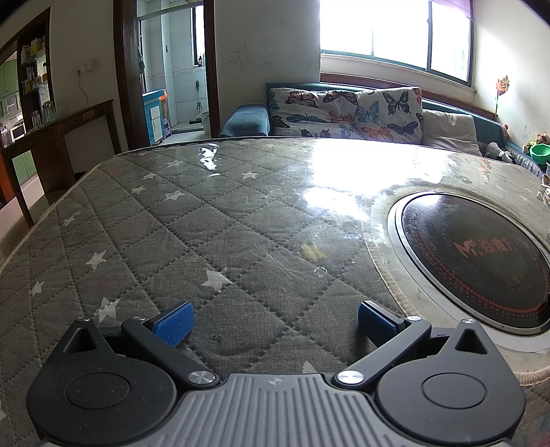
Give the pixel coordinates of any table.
(213, 248)
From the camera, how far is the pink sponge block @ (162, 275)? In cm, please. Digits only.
No pink sponge block in view.
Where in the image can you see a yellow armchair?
Not visible.
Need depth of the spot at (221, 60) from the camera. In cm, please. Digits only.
161.5
